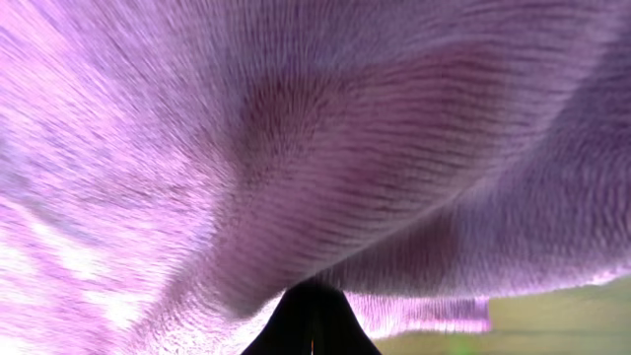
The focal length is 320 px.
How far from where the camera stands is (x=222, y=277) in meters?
0.09

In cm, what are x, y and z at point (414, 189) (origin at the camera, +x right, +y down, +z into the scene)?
(2.5, 0.3, 7.7)

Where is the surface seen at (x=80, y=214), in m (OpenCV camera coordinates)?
(-0.062, 0.010, 0.085)

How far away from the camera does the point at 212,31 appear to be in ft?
0.21

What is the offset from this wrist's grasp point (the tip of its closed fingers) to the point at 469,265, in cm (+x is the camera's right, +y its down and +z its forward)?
(4.7, -0.8, 0.0)

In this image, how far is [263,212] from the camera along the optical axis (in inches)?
3.33

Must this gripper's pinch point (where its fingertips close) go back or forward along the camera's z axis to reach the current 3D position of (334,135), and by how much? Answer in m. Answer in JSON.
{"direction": "back", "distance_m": 0.019}

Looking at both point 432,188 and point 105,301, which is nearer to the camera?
point 432,188

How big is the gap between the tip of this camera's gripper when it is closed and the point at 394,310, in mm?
35

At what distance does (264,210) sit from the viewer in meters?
0.08

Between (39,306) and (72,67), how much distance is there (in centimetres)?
8.1

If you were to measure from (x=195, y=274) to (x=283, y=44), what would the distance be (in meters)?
0.07

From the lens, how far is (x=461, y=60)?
66mm

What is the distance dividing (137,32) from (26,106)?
3.2 centimetres

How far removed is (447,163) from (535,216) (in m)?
0.04

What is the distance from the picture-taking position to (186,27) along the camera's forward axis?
0.07m

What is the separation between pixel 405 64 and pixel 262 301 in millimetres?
74

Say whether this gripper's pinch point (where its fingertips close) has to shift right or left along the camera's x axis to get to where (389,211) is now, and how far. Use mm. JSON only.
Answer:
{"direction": "right", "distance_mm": 19}

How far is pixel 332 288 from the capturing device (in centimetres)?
7.8

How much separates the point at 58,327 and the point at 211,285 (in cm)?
5.9

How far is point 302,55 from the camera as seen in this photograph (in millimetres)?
70

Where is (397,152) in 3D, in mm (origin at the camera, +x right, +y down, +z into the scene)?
(20, -5, 73)

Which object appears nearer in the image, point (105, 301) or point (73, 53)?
point (73, 53)

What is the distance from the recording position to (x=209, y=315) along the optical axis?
3.92 inches
